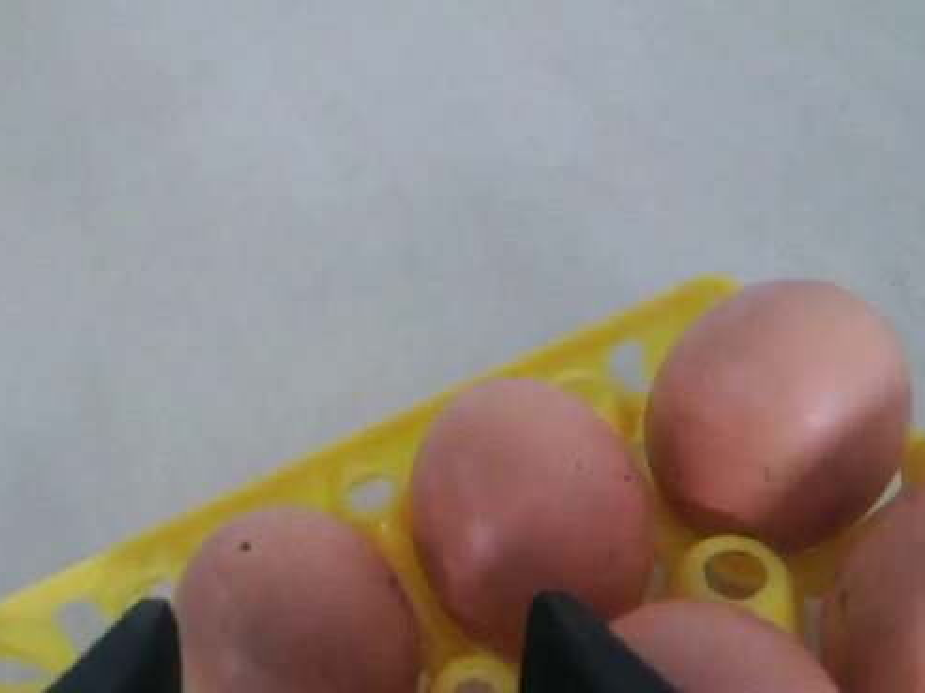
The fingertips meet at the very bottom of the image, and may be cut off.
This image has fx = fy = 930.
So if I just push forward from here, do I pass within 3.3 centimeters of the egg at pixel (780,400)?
No.
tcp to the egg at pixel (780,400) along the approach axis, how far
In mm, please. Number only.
41
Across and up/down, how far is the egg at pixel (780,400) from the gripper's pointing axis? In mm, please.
right 71; up 21
